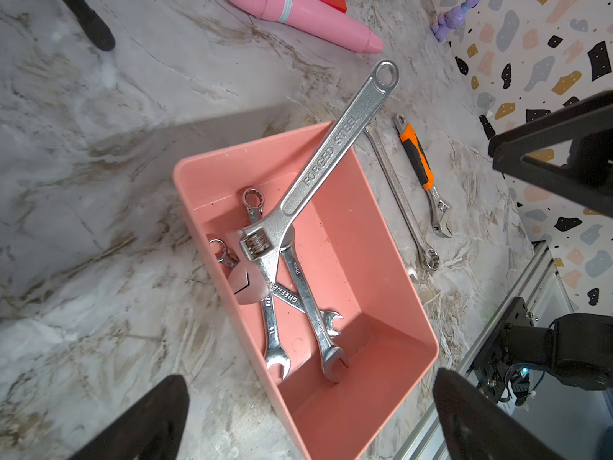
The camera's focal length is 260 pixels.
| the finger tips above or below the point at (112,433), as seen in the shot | Above. |
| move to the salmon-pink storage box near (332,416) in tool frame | 0.02 metres to the right / 0.15 metres down / 0.08 metres forward. |
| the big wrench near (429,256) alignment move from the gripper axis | 0.18 metres to the right / 0.12 metres down. |
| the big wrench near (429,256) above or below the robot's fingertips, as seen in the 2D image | Above. |
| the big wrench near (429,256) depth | 0.40 metres. |
